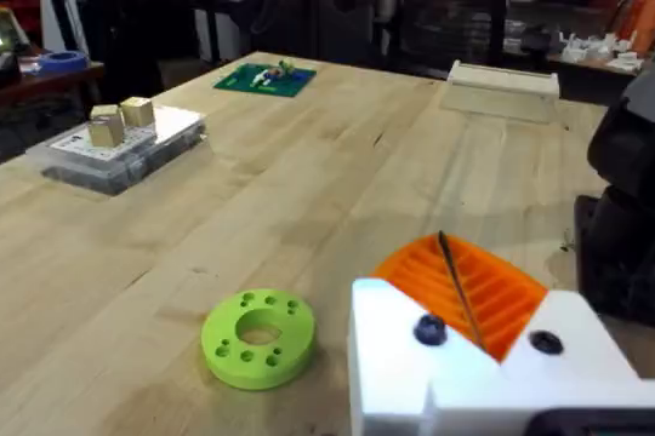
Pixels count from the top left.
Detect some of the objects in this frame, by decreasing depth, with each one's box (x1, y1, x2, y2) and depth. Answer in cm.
blue tape roll: [39, 51, 89, 74], 131.4 cm
green building block baseplate: [215, 63, 317, 97], 89.2 cm
wooden cube: [121, 97, 155, 127], 59.9 cm
wooden cube: [89, 116, 124, 148], 55.1 cm
clear plastic box: [27, 107, 205, 195], 54.3 cm
green plastic ring: [201, 289, 315, 390], 31.9 cm

